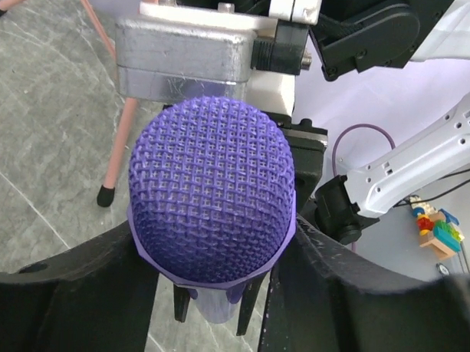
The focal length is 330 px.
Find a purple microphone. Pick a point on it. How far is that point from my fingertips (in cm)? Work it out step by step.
Where the fingertips would meet: pixel (221, 209), depth ≈ 14.9 cm
Purple microphone: pixel (211, 212), depth ≈ 7.9 cm
Forward = object depth - fingertip depth = 7.9 - 14.9 = -7.0 cm
Right of the fingertips ≈ 0.1 cm
Down from the fingertips ≈ -0.7 cm
Straight-line distance = √(forward² + right² + down²) = √((-7.0)² + 0.1² + (-0.7)²) = 7.0 cm
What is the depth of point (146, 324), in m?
0.111
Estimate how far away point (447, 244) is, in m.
0.754
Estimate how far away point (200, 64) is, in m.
0.096
